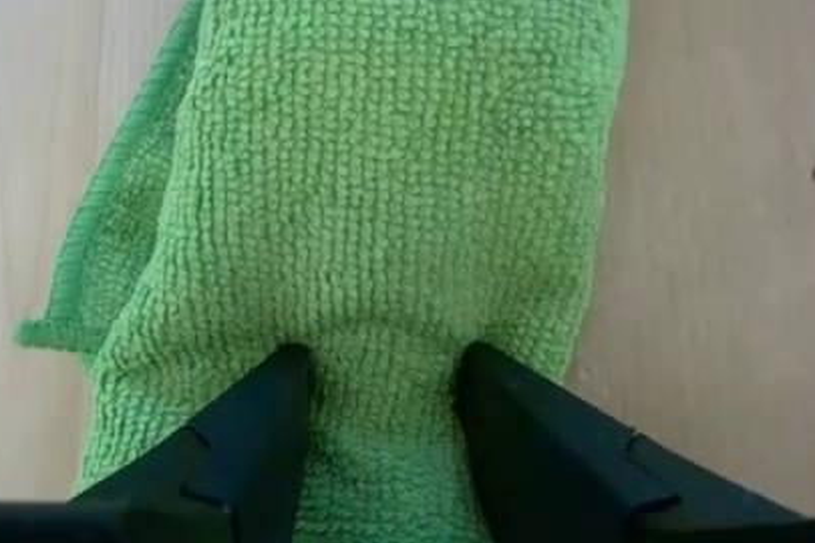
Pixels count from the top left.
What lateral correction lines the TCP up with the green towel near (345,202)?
Left by 8 mm

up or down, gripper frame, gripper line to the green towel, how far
Up by 32 mm

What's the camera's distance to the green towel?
94 mm

